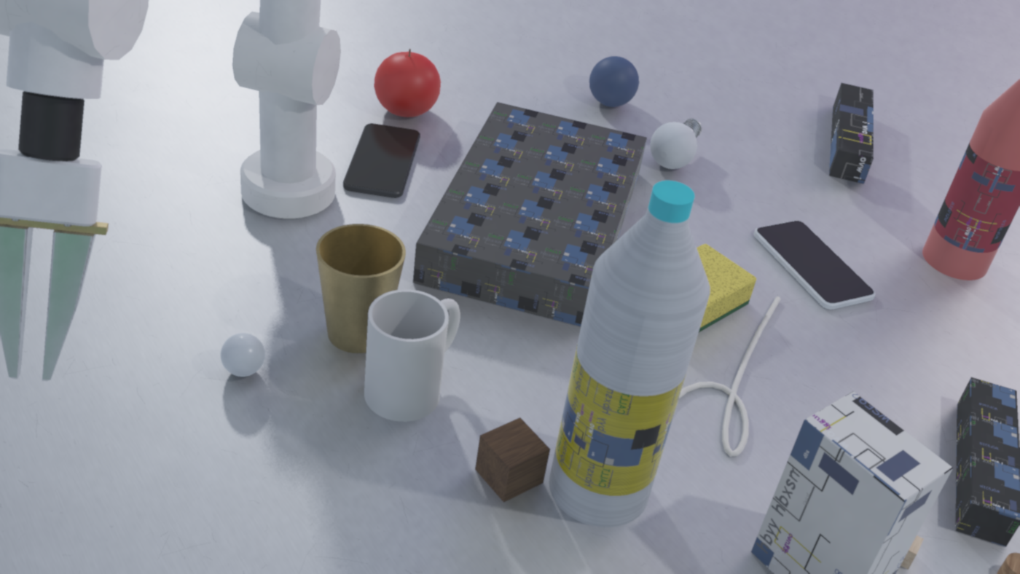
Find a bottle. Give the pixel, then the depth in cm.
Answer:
[630,363], 82.6 cm

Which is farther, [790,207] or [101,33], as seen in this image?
[790,207]

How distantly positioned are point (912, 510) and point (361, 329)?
50.6 centimetres

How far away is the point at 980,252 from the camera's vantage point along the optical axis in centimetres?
126.4

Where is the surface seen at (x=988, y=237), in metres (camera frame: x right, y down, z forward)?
(0.535, -0.056, 1.250)

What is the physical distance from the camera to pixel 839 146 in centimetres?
141.5

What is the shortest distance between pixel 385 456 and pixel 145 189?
470mm

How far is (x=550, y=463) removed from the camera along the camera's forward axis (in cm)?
99.0

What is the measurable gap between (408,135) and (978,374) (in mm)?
703

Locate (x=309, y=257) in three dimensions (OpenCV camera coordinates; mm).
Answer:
(-211, -31, 1177)

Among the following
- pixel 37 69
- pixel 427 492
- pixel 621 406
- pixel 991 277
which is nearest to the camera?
pixel 37 69

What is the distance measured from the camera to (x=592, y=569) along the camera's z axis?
2.971ft

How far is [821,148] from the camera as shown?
4.882 ft

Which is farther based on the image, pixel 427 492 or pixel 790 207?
pixel 790 207

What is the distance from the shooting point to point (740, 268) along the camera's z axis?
3.909ft

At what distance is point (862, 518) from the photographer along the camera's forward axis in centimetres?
82.4

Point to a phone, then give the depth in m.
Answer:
(382,160), 1.323 m

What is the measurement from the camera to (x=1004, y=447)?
101.9 centimetres

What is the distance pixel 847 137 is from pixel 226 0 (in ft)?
2.923
